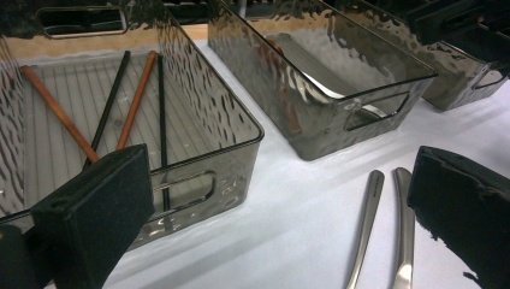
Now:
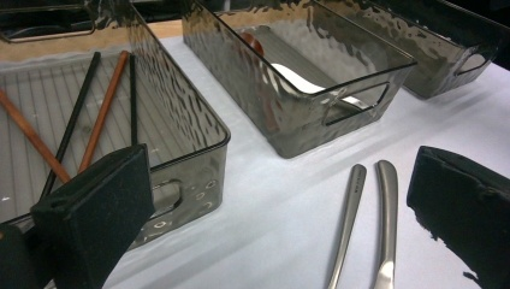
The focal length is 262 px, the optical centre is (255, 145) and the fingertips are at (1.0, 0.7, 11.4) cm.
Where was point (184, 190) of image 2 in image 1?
[217, 183]
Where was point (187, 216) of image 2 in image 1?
[214, 208]
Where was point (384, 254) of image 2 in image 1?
[402, 257]
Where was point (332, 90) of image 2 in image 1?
[356, 97]
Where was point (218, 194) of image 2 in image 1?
[244, 190]
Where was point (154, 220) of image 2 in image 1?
[184, 211]
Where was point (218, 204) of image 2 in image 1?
[242, 199]
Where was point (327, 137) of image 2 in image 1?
[347, 143]
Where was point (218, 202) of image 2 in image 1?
[243, 198]
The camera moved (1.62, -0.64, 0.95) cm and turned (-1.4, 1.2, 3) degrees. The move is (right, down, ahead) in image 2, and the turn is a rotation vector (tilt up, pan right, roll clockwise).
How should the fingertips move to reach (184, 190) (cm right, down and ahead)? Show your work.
In image 1: (217, 183)
Lens distortion: small
Without the rotation = (217, 183) rotated by (1.4, -1.2, -3) degrees = (213, 179)
Parallax in x = 213 - 184 = 29 px
Pixels from centre = 213 - 255 = -42 px
Depth = (focal length · move right - pixels from centre · move ahead) / parallax = (262 · 1.62 - (-42) · 0.95) / 29 = (424.44 - (-39.9)) / 29 = 464.34 / 29 = 16.0 cm
Right of the camera = (x - centre x) · depth / focal length = (184 - 255) · 16.0 / 262 = -4.3 cm
Down from the camera = (y - centre y) · depth / focal length = (190 - 145) · 16.0 / 262 = 2.7 cm
From the fingertips = (right, down, depth) - fingertips = (-4.3, 2.7, 16.0) - (1.0, 0.7, 11.4) = (-5.3, 2.0, 4.6) cm
Would the fingertips close on that exact spot? no
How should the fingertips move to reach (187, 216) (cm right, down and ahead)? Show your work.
In image 1: (214, 208)
Lens distortion: small
Without the rotation = (214, 208) rotated by (1.4, -1.2, -3) degrees = (212, 204)
Parallax in x = 212 - 187 = 25 px
Pixels from centre = 212 - 255 = -43 px
Depth = (focal length · move right - pixels from centre · move ahead) / parallax = (262 · 1.62 - (-43) · 0.95) / 25 = (424.44 - (-40.85)) / 25 = 465.29 / 25 = 18.6 cm
Right of the camera = (x - centre x) · depth / focal length = (187 - 255) · 18.6 / 262 = -4.8 cm
Down from the camera = (y - centre y) · depth / focal length = (216 - 145) · 18.6 / 262 = 5.0 cm
From the fingertips = (right, down, depth) - fingertips = (-4.8, 5.0, 18.6) - (1.0, 0.7, 11.4) = (-5.8, 4.3, 7.2) cm
Would the fingertips close on that exact spot? no
